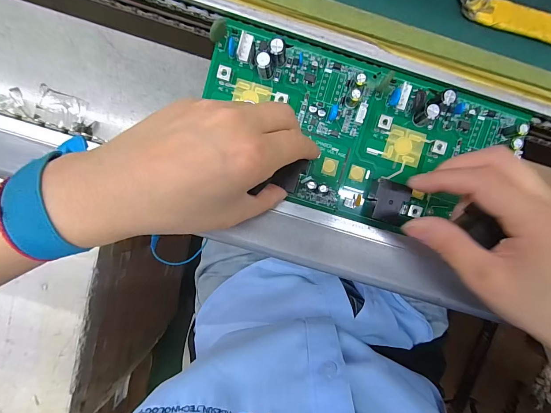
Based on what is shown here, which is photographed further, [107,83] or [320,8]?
[107,83]

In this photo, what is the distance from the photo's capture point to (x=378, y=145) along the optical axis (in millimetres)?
243

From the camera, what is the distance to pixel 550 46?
0.223 metres

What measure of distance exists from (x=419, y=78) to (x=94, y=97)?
34.4 cm

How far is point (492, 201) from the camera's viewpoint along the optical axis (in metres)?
0.158

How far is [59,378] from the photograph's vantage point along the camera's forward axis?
1.677 feet

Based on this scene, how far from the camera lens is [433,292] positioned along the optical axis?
0.233 metres

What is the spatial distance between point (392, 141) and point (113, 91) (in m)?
0.313

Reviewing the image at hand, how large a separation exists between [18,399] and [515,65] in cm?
81.5

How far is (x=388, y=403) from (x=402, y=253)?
11.1 centimetres

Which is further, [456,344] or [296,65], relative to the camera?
[456,344]

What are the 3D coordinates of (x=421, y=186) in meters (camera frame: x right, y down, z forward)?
(0.094, -0.013, 0.187)

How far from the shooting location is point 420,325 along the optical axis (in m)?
0.385

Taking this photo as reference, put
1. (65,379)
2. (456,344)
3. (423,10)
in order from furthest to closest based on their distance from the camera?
(456,344)
(65,379)
(423,10)

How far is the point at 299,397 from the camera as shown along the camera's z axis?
20.2 cm

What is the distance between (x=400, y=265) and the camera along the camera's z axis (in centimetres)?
23.4

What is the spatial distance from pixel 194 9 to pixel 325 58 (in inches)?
4.36

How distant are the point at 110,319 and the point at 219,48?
0.556 metres

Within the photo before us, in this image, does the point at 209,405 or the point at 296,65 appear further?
the point at 296,65

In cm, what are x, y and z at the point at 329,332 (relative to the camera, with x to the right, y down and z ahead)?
(4.8, 11.2, 25.5)

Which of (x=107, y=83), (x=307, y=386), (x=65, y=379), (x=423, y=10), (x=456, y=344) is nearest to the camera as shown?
(x=307, y=386)

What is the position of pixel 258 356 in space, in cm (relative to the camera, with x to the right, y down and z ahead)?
(-1.2, 11.7, 22.7)

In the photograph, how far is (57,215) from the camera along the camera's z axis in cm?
14.1
